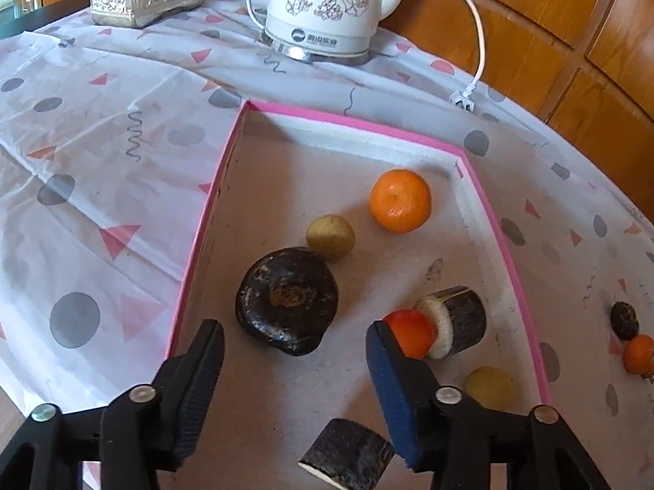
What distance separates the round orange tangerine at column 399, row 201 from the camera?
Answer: 20.2 centimetres
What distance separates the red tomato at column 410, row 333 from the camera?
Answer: 15.0 centimetres
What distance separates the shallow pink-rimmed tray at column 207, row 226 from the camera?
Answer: 17.1 centimetres
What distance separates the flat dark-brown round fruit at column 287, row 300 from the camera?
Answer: 15.0 centimetres
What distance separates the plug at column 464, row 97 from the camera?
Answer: 36.6 centimetres
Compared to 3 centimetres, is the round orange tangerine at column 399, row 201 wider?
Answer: Yes
